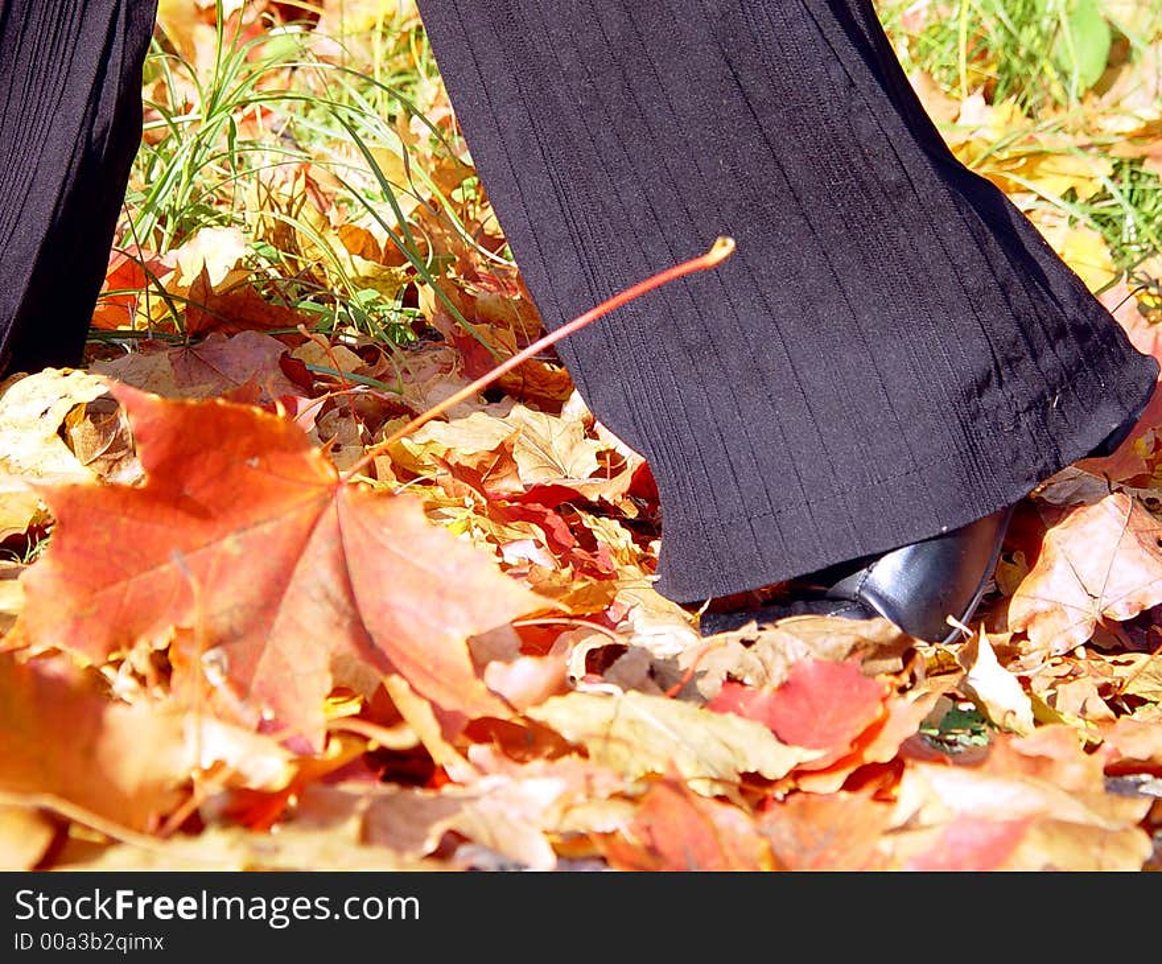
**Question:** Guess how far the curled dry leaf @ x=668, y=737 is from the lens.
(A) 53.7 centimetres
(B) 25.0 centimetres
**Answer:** (A) 53.7 centimetres

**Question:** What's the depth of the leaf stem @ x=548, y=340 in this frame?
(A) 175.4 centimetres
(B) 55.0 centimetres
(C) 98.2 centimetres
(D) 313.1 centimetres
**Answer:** (B) 55.0 centimetres

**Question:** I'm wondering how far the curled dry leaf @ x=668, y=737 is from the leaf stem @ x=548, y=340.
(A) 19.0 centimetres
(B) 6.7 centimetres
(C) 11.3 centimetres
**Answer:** (C) 11.3 centimetres

